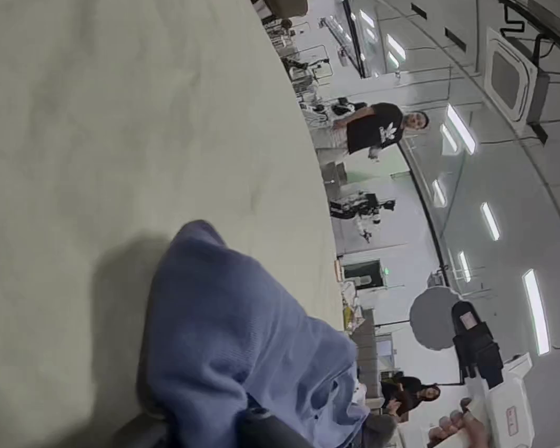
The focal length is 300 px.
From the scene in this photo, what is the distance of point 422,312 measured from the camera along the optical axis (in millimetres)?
3649

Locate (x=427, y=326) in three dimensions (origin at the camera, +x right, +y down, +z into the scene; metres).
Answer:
(1.989, 1.247, 3.515)

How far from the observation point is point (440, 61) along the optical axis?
6.563 meters

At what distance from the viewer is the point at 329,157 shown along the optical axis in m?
2.950

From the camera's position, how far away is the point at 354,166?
228.90 inches

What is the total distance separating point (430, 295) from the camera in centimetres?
368.5

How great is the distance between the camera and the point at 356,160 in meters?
5.915

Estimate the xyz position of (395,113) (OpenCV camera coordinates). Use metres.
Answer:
(1.154, -1.077, 2.714)

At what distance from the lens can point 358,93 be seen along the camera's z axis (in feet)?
22.591

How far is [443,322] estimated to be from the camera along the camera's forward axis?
339.4 centimetres

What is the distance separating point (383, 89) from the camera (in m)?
6.771

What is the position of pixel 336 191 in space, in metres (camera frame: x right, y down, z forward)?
(1.076, -0.625, 5.601)
